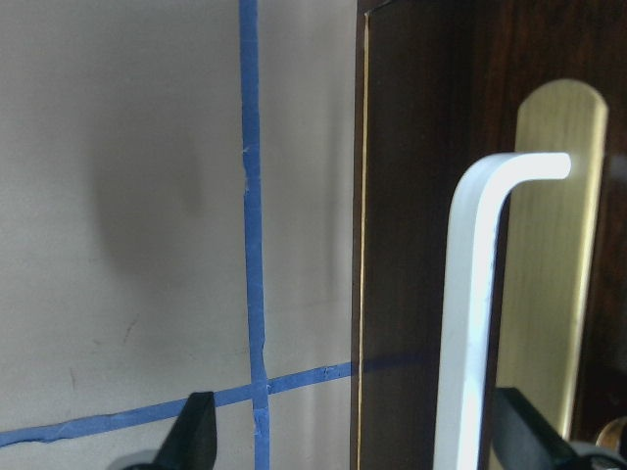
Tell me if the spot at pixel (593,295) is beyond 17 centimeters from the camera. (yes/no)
no
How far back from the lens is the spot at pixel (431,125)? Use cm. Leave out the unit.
20.0
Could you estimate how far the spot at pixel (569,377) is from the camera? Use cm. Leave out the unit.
13.2
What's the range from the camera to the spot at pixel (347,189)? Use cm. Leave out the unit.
28.2
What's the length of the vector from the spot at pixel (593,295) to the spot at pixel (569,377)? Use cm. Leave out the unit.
2.5
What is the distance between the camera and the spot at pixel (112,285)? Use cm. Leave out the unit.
23.9
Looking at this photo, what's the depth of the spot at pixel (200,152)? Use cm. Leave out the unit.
24.4
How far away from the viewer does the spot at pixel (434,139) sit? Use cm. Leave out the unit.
19.9
